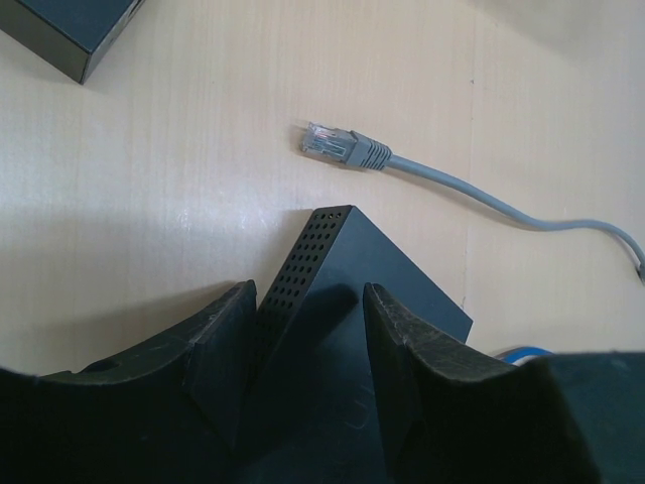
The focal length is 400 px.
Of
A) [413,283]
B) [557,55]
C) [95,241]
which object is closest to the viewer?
[95,241]

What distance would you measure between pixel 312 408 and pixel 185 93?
11.9cm

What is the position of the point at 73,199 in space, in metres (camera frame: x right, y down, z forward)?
(-0.076, -0.015, 0.117)

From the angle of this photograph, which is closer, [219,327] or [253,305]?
[219,327]

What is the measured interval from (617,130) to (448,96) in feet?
0.919

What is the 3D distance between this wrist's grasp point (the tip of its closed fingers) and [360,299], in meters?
0.019

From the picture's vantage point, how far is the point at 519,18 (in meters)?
0.276

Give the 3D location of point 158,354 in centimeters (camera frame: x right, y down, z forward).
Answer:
(-3.5, 2.2, 8.2)

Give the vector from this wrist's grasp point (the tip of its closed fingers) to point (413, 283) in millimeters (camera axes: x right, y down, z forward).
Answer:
(44, -1, 20)

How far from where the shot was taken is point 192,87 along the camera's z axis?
0.138 meters

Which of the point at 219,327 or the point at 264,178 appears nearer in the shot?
the point at 219,327

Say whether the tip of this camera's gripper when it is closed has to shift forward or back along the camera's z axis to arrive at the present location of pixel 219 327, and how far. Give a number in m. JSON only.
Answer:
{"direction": "back", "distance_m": 0.049}

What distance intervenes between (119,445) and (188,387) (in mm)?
22

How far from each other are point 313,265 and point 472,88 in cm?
17.1

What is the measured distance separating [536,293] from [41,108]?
308 mm

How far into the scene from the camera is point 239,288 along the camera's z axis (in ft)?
0.447

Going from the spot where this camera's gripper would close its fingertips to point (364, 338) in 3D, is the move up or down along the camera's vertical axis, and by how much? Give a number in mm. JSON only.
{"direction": "down", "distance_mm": 19}

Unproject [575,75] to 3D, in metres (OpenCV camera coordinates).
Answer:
(0.214, -0.147, 0.333)

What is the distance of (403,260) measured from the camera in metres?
0.165

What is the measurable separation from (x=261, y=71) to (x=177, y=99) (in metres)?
0.037

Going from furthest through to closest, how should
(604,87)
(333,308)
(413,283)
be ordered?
(604,87) > (413,283) > (333,308)

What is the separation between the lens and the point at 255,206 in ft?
0.503

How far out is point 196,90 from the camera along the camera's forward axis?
0.139 m

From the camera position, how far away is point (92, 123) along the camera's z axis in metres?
0.120

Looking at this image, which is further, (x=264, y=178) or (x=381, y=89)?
(x=381, y=89)

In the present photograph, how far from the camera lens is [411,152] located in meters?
0.207

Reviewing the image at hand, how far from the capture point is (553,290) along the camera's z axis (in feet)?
1.015
